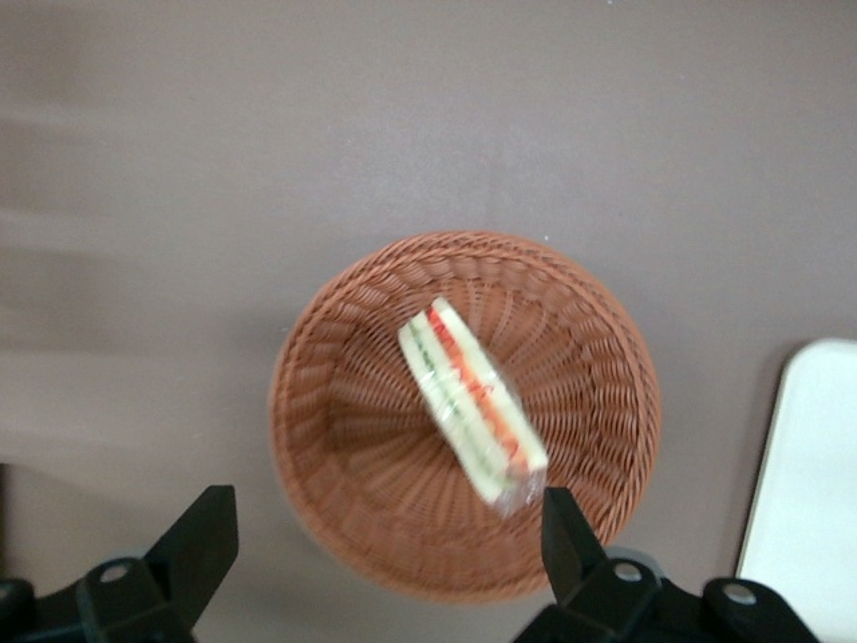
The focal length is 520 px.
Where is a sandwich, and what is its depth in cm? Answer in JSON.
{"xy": [472, 405], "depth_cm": 34.3}
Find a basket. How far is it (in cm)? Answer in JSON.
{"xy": [343, 402], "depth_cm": 43.3}
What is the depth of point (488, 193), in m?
0.417
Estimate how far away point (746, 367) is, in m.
0.433
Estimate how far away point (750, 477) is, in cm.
44.7
